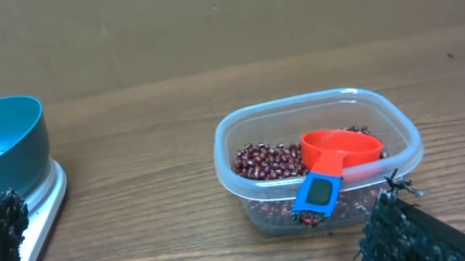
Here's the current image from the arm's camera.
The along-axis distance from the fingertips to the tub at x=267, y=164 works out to 20 centimeters.
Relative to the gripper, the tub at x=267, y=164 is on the right.
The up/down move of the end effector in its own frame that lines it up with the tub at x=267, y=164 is 14 centimeters down.
